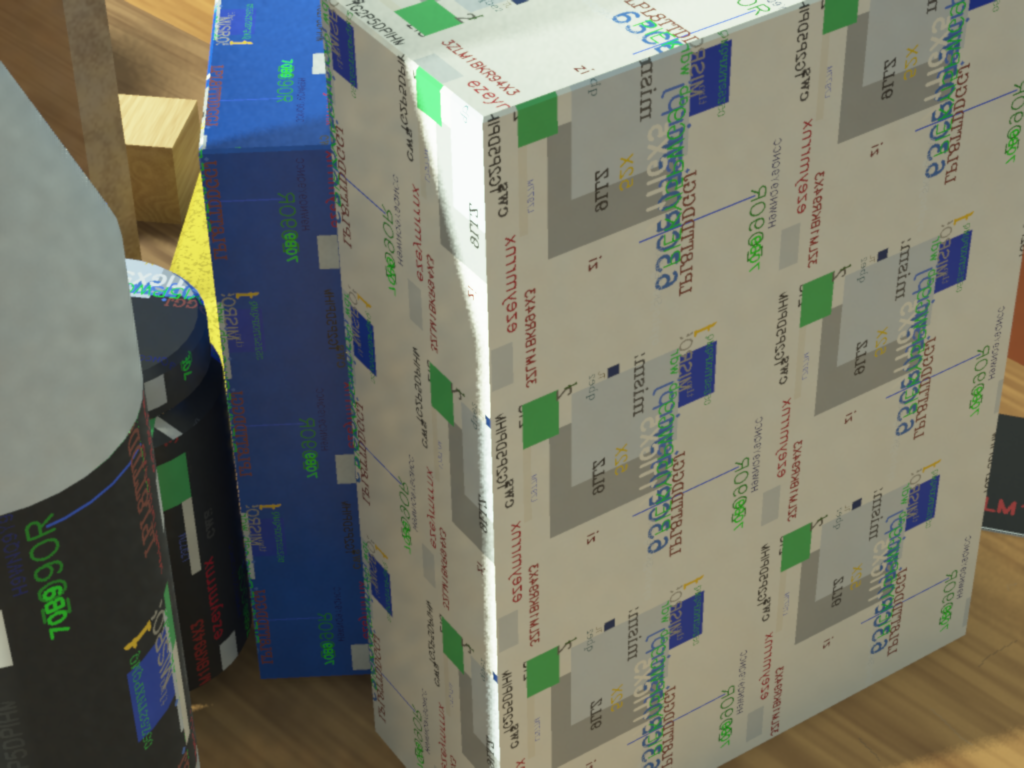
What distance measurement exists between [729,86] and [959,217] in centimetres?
9.1

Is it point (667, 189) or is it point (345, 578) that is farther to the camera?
point (345, 578)

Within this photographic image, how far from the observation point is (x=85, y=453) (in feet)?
1.474

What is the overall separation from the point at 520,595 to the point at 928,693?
6.09 inches

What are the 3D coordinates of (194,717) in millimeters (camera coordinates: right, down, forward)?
(-84, 89, 605)

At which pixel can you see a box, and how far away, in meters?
(284, 334), 0.540 meters

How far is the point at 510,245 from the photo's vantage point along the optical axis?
44.6 centimetres

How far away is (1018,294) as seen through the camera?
1.851m

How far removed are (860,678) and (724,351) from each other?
0.467 feet

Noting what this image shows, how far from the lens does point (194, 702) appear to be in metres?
0.610

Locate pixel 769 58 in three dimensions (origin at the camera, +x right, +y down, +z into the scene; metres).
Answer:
(0.052, -0.066, 0.460)

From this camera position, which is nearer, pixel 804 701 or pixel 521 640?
pixel 521 640

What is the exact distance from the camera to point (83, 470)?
0.451 m

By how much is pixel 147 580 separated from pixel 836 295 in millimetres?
165

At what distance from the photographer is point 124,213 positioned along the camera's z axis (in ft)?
2.295

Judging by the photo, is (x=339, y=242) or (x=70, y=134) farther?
(x=70, y=134)

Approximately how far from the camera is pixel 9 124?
0.422 m

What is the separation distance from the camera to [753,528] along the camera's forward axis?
0.542m
